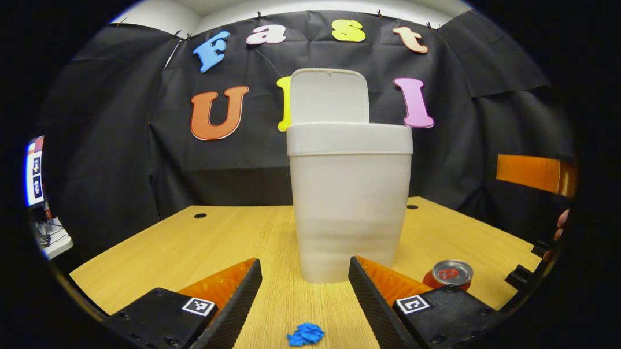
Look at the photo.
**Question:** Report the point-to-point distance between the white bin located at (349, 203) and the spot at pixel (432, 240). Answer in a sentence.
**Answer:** The Euclidean distance from the white bin located at (349, 203) to the spot at pixel (432, 240) measures 32.5 cm.

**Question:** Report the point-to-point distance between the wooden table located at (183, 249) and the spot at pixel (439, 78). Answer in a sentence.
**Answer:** The Euclidean distance from the wooden table located at (183, 249) to the spot at pixel (439, 78) measures 131.1 cm.

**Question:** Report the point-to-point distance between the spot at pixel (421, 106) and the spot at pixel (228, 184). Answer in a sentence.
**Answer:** The Euclidean distance from the spot at pixel (421, 106) to the spot at pixel (228, 184) measures 95.2 cm.

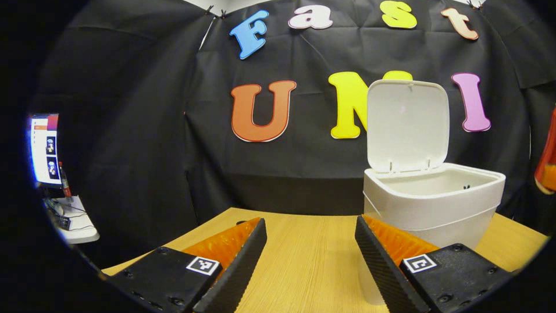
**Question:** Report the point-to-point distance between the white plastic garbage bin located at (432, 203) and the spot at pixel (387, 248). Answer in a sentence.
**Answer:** The Euclidean distance from the white plastic garbage bin located at (432, 203) to the spot at pixel (387, 248) measures 8.6 cm.

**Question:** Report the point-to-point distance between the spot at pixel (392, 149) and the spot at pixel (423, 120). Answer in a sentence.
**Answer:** The Euclidean distance from the spot at pixel (392, 149) to the spot at pixel (423, 120) measures 9.2 cm.

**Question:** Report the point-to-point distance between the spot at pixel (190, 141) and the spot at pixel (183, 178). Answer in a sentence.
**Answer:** The Euclidean distance from the spot at pixel (190, 141) to the spot at pixel (183, 178) measures 20.1 cm.

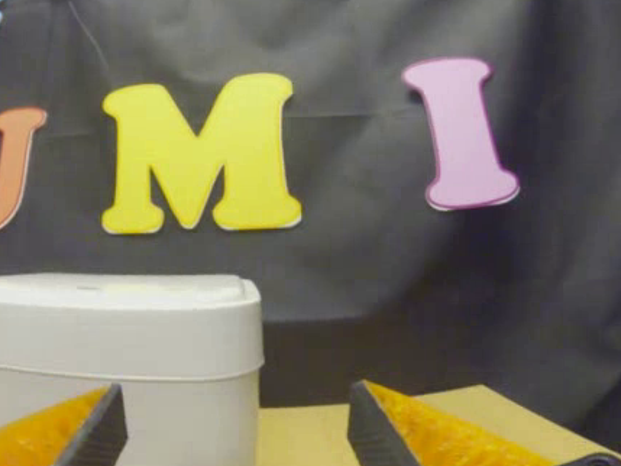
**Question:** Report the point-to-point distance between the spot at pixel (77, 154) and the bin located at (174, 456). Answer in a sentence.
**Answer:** The Euclidean distance from the spot at pixel (77, 154) to the bin located at (174, 456) measures 71.4 cm.

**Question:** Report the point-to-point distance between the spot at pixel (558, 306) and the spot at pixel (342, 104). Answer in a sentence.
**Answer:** The Euclidean distance from the spot at pixel (558, 306) to the spot at pixel (342, 104) measures 57.3 cm.

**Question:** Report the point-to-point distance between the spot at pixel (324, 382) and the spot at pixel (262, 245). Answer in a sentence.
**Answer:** The Euclidean distance from the spot at pixel (324, 382) to the spot at pixel (262, 245) measures 29.0 cm.

